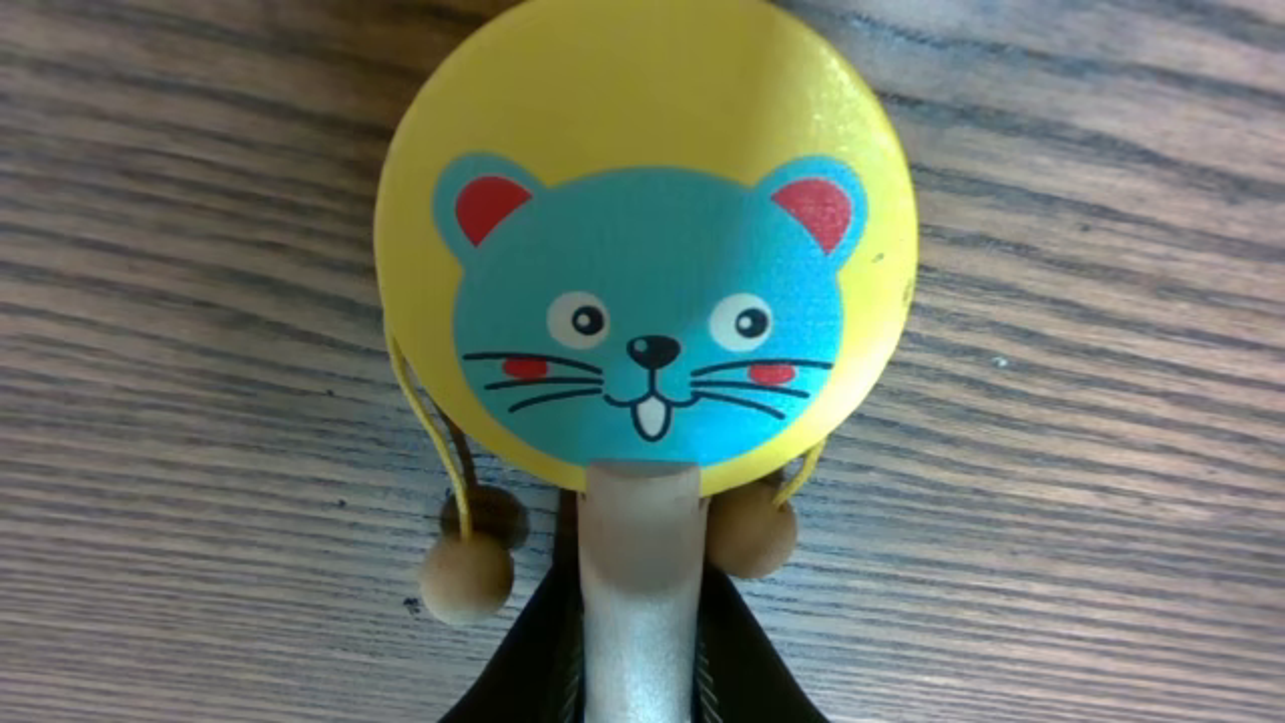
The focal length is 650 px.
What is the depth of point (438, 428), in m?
0.080
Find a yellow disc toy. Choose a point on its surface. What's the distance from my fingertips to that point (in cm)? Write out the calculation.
Where the fingertips would meet: pixel (636, 595), depth ~ 9.5 cm
Yellow disc toy: pixel (645, 223), depth ~ 5.6 cm
Forward = object depth - fingertip depth = 5.6 - 9.5 = -3.9 cm
Right of the fingertips ~ 0.1 cm
Down from the fingertips ~ -4.6 cm
Distance = sqrt(forward**2 + right**2 + down**2) = sqrt((-3.9)**2 + 0.1**2 + (-4.6)**2) = 6.0 cm
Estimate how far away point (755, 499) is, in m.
0.081
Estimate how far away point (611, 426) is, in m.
0.066
